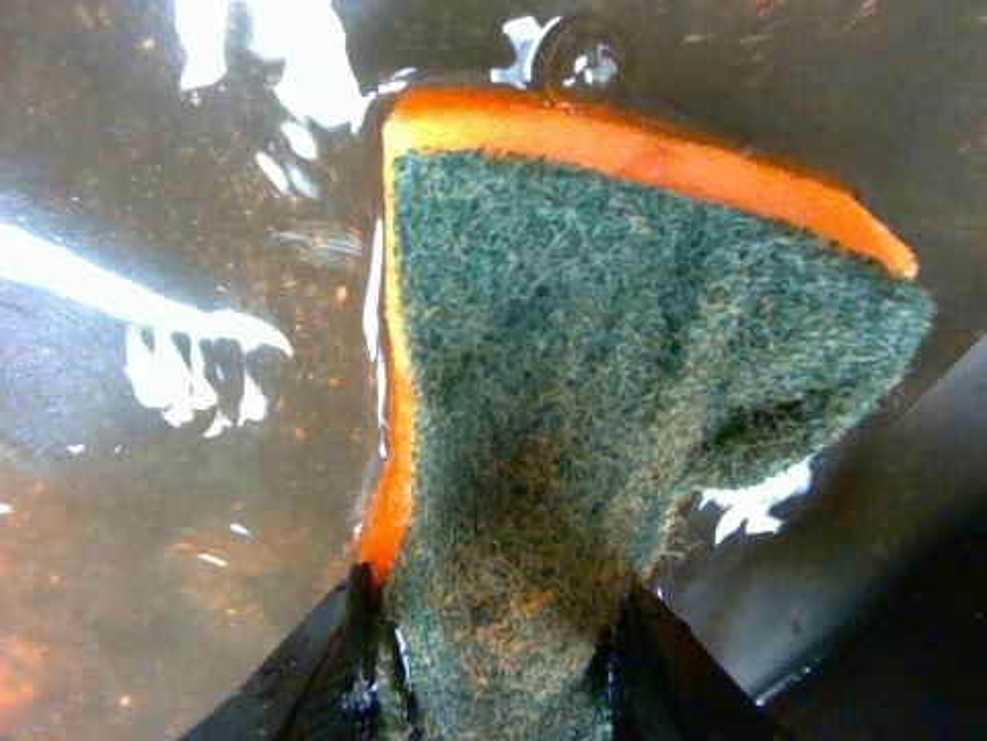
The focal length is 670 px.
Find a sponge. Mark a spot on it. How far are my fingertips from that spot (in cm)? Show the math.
Where the fingertips would meet: pixel (488, 609), depth: about 9.5 cm
Sponge: pixel (661, 311), depth: about 7.5 cm
Ahead = object depth - fingertip depth = 7.5 - 9.5 = -2.0 cm
Right of the fingertips: about 1.9 cm
Down from the fingertips: about -4.0 cm
Straight-line distance = sqrt(ahead^2 + right^2 + down^2) = sqrt((-2.0)^2 + 1.9^2 + (-4.0)^2) = 4.9 cm
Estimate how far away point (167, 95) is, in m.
0.08
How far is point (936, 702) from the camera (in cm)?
9.6
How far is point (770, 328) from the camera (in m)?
0.08
